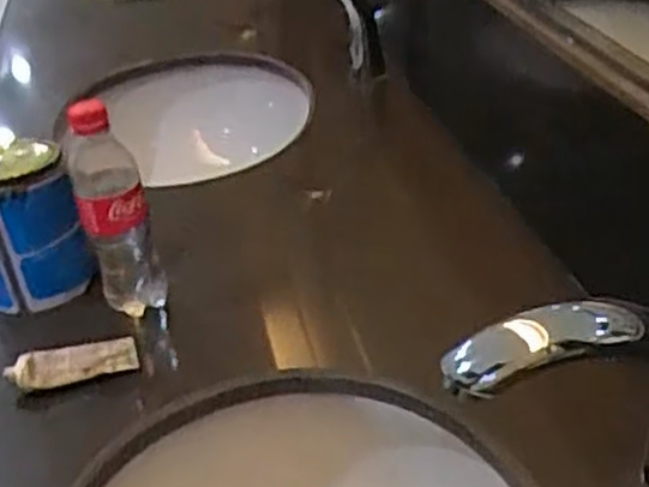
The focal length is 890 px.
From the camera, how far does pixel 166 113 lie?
4.798ft

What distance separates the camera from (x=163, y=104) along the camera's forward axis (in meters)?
1.461

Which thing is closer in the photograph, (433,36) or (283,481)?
(283,481)

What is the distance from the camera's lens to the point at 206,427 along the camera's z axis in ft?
2.542

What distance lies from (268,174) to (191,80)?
0.685 feet

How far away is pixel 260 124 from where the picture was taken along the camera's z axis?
53.78 inches

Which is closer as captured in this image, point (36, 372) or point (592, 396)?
point (592, 396)

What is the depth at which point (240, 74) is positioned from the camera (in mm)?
1386

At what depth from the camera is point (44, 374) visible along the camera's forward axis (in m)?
0.740

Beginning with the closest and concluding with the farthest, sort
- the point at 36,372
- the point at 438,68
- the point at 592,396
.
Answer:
the point at 592,396, the point at 36,372, the point at 438,68

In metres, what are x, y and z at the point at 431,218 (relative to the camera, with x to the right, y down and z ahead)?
(0.165, -0.038, 1.360)

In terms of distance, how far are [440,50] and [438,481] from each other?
2.671 ft

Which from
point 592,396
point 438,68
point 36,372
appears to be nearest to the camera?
point 592,396

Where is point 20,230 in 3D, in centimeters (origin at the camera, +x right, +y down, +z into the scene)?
(-25.9, -1.1, 79.3)

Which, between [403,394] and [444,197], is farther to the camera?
[444,197]

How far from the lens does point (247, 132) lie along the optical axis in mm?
1383

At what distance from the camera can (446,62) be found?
1.324m

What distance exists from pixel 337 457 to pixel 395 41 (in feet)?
2.911

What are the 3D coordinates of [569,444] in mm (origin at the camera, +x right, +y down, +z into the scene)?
(184, 152, 656)

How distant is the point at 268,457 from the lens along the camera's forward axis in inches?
30.36

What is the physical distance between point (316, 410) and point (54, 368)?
214 millimetres

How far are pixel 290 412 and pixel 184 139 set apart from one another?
0.757 m

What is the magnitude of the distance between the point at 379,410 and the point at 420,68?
2.374 ft
